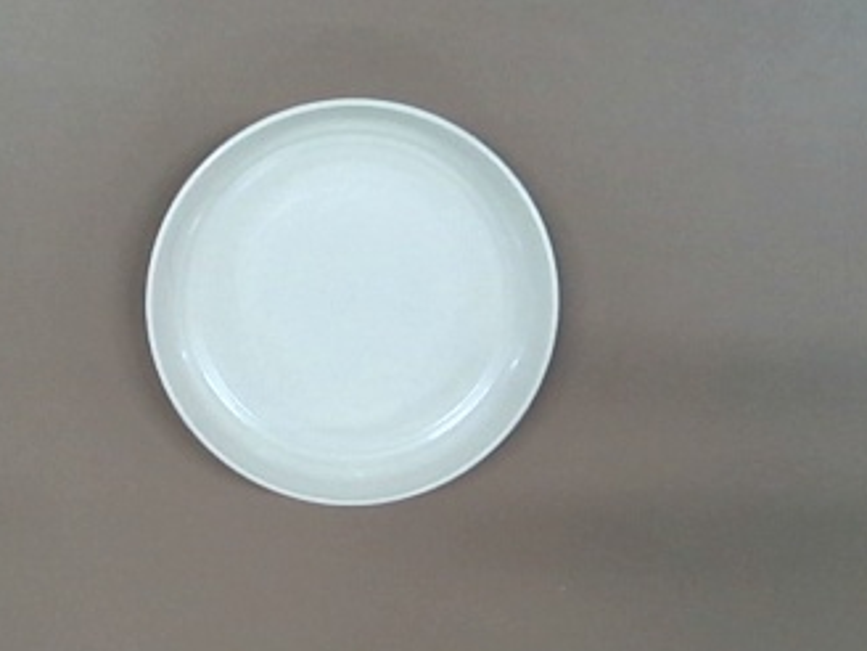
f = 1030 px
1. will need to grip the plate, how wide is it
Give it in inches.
Approximately 7.8 in
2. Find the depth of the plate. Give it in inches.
Approximately 20.0 in
